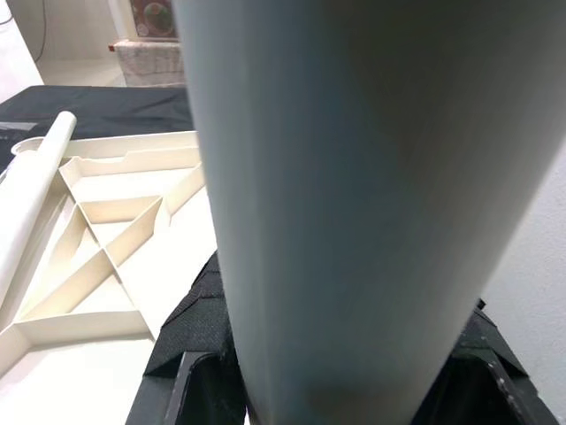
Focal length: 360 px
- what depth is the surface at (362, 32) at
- Around 3.6 cm.
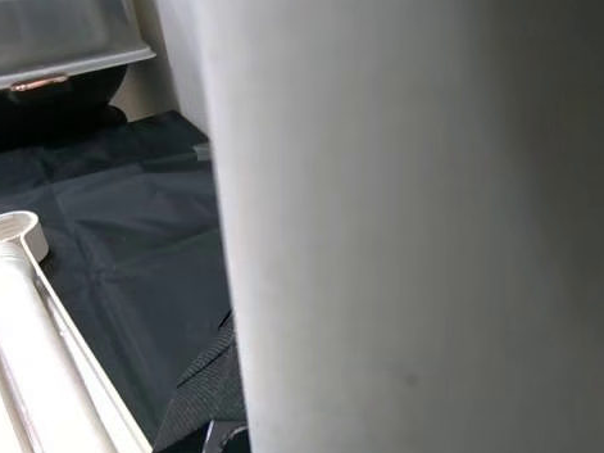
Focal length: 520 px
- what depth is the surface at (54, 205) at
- Around 57.5 cm.
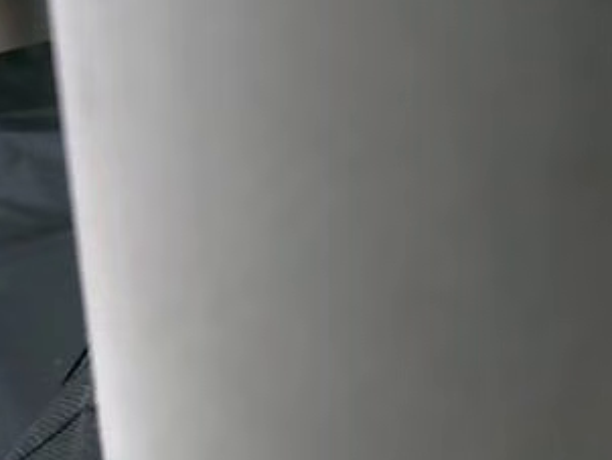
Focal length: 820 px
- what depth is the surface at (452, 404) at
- Around 5.0 cm.
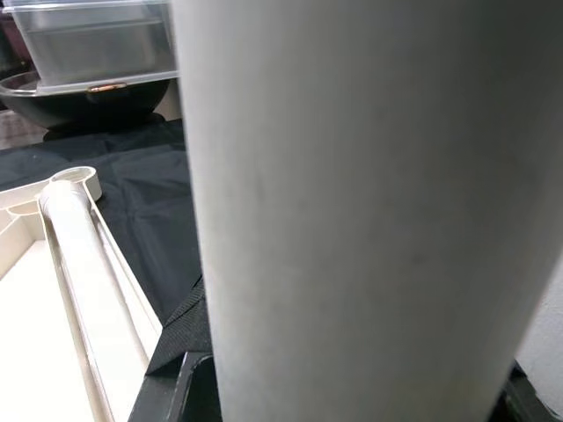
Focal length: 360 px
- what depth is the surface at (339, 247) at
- Around 4.4 cm.
